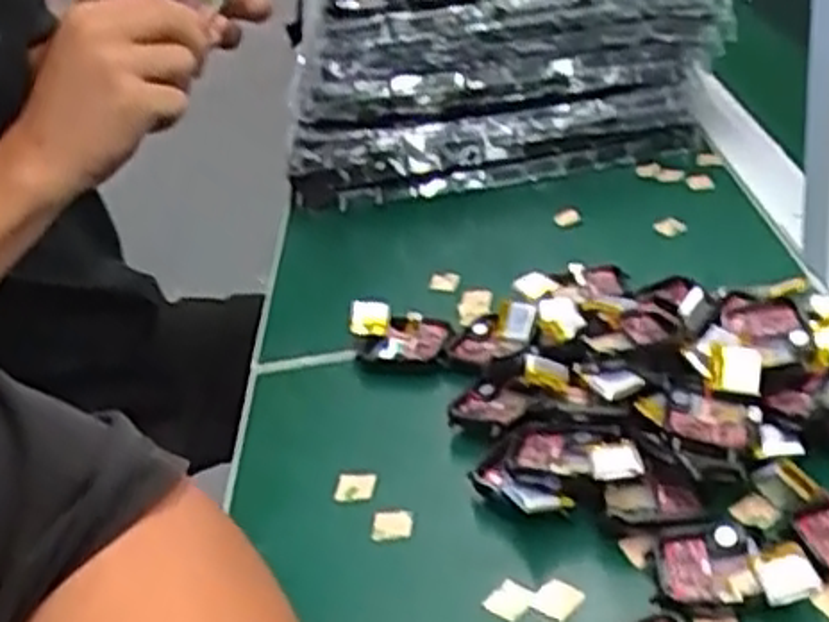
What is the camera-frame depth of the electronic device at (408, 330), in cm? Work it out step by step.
Edges: (349, 331), (453, 334)
True size across the line of sight ≈ 5.4 cm
Apparent size = √((453 - 349)² + (334 - 331)²) = 104 px
Focal length ≈ 1030 px
Distance from the camera = focal length × true size / apparent size = 1030 × 5.4 / 104 = 53.5 cm
